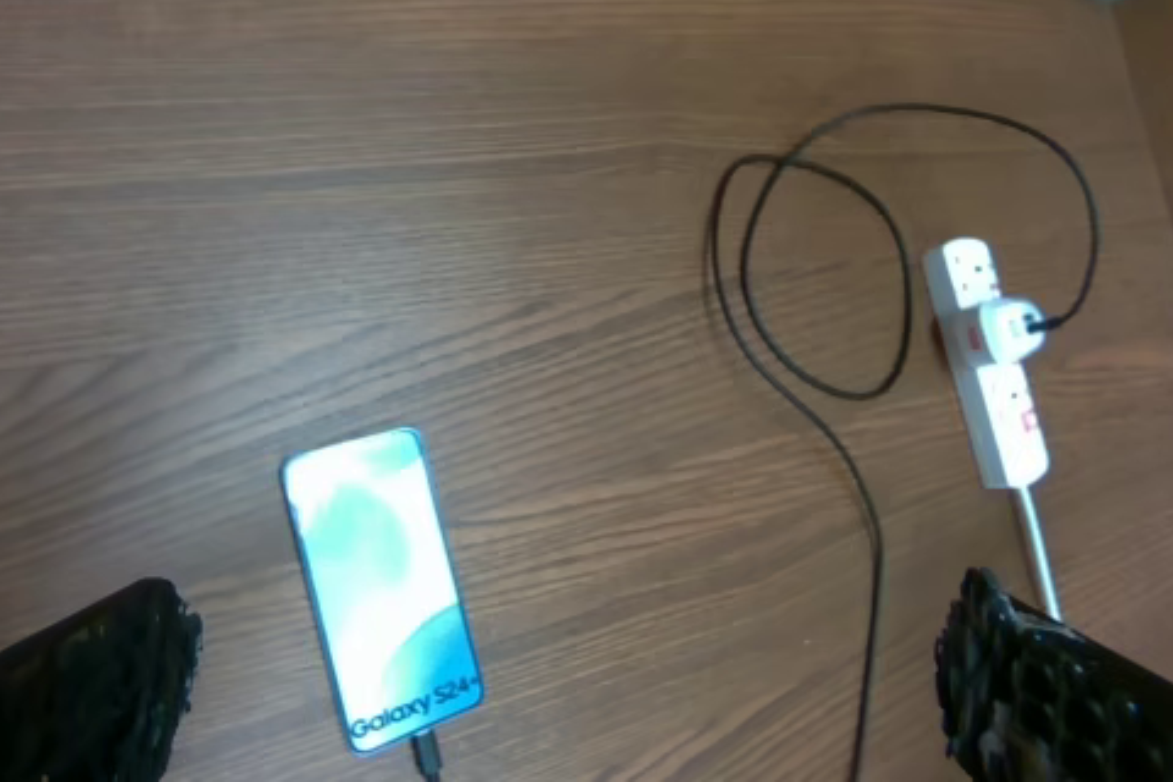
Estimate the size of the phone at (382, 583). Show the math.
Actual size ≈ 15.9 cm
Endpoints: (348, 443), (419, 732)
Apparent size = √((419 − 348)² + (732 − 443)²) = 298 px
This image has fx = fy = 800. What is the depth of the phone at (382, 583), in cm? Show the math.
Distance from the camera = focal length × actual size ÷ apparent size = 800 × 15.9 ÷ 298 = 42.7 cm
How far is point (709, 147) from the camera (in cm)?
59.2
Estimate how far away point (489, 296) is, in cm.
49.2
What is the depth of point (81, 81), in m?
0.412
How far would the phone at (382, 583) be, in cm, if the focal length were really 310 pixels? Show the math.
Distance from the camera = focal length × actual size ÷ apparent size = 310 × 15.9 ÷ 298 = 16.5 cm
